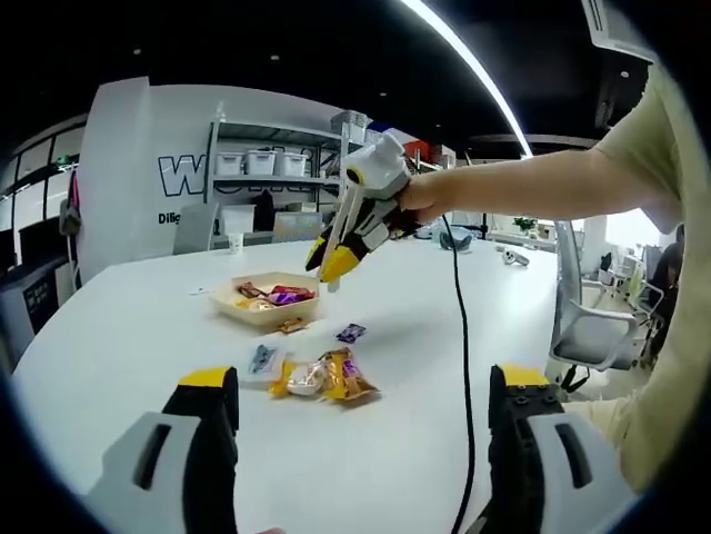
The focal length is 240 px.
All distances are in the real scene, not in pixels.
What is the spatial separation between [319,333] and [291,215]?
198.5cm

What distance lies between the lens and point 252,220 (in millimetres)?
2255

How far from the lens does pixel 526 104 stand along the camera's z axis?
247.8cm

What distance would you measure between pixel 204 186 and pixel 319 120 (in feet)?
6.342

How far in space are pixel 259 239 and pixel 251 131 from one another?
1253mm

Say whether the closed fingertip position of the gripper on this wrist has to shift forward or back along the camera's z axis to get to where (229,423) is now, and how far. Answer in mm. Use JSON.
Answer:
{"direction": "back", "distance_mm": 59}

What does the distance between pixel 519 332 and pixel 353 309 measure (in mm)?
296

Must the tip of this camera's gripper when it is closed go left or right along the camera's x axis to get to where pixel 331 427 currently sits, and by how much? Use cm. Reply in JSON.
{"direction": "left", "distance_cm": 2.3}

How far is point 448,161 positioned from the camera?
4.552m

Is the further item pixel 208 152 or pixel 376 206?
pixel 208 152

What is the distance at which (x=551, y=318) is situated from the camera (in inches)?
13.95

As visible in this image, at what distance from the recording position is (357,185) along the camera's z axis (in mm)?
288

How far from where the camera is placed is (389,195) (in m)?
0.281

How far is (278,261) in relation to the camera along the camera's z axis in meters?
0.753

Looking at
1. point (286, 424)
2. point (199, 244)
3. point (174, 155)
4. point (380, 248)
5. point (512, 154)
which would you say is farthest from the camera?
point (512, 154)

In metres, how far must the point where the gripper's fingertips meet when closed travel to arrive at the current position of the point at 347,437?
0.094

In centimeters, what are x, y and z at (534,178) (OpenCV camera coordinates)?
(23.1, -11.8, 23.4)

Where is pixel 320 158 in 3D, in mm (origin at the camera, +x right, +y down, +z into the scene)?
(-595, -1593, 3155)

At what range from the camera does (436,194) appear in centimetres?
30.0

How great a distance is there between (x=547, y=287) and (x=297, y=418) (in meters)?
0.736

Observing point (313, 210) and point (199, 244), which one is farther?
point (313, 210)

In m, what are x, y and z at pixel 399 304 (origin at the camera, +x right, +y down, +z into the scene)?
(0.073, 0.070, 0.445)

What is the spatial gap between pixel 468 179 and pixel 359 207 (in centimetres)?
15.6

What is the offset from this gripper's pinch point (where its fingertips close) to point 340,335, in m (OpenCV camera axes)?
(-0.027, 0.045, 0.198)

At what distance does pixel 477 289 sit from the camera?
0.536 m

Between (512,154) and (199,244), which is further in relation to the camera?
(512,154)

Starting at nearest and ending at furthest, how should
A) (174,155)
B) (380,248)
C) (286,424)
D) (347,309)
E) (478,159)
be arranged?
(286,424)
(347,309)
(380,248)
(174,155)
(478,159)
